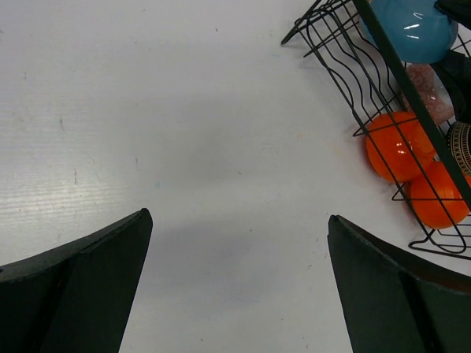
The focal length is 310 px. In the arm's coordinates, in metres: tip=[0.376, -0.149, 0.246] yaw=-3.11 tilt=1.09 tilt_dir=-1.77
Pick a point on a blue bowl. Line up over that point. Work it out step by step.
Blue bowl: pixel (420, 33)
Where the gripper would land: (164, 226)
Offset right in the picture ≈ 0.234 m
Offset up in the picture ≈ 0.212 m
Picture right, in the arm's axes = (cos(yaw), sin(yaw)) = (cos(-3.11), sin(-3.11)) = (-1.000, -0.032)
Picture up, in the arm's axes = (-sin(yaw), cos(yaw)) = (0.032, -1.000)
Move = offset right · picture right + offset up · picture up = 0.234 · (-1.000, -0.032) + 0.212 · (0.032, -1.000) = (-0.227, -0.219) m
Goal = tip + move = (0.376, -0.149) + (-0.227, -0.219) = (0.149, -0.368) m
Distance to move = √((-0.227)² + (-0.219)²) = 0.315 m
Lined up before the move (within 0.02 m)? 0.315 ≥ 0.02, so no
